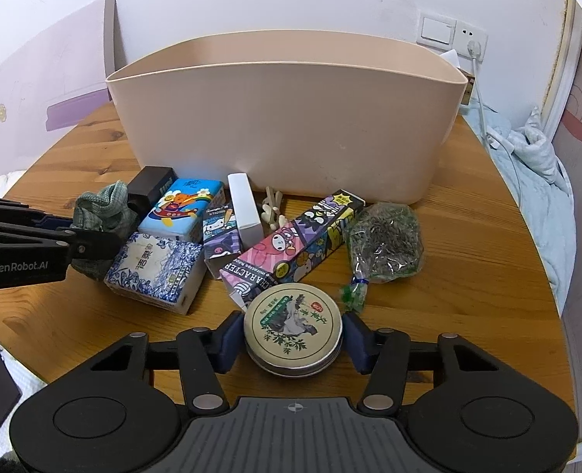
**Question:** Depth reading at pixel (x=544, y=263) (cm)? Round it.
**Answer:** 31 centimetres or so.

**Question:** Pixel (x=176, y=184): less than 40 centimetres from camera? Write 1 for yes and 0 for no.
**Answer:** 1

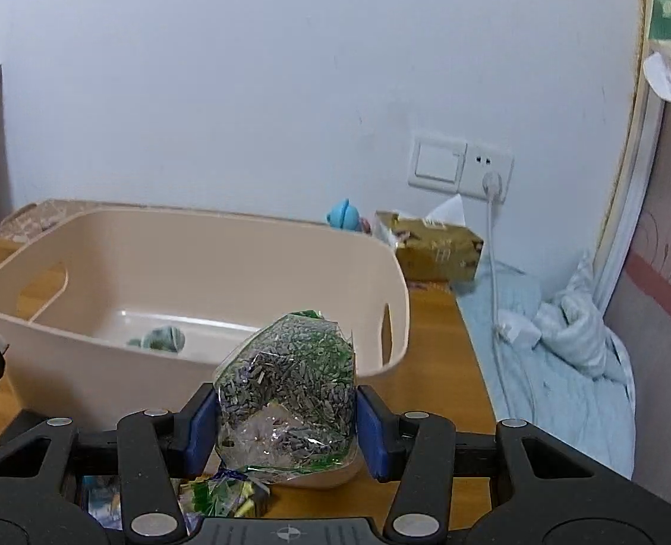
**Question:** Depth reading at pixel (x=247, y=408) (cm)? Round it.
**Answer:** 12 centimetres or so.

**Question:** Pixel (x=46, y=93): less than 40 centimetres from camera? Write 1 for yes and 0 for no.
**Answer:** 0

